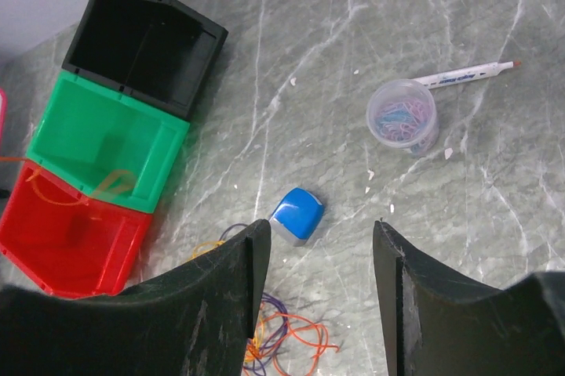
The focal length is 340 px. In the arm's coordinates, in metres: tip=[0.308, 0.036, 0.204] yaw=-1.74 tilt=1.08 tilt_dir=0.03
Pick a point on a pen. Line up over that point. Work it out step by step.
Pen: pixel (465, 74)
Spot straight below the gripper: (399, 238)
Gap right in the picture ≈ 0.069 m
Gap up in the picture ≈ 0.152 m
Picture right, in the arm's axes = (cos(yaw), sin(yaw)) = (cos(-1.74), sin(-1.74)) = (-0.168, -0.986)
Picture up, in the arm's axes = (-sin(yaw), cos(yaw)) = (0.986, -0.168)
Move = gap right · picture right + gap up · picture up = 0.069 · (-0.168, -0.986) + 0.152 · (0.986, -0.168) = (0.138, -0.094) m
Goal = tip + move = (0.308, 0.036) + (0.138, -0.094) = (0.446, -0.058) m
Distance to move = √(0.138² + (-0.094)²) = 0.167 m
Lined up to begin with (within 0.02 m)? 0.167 ≥ 0.02, so no
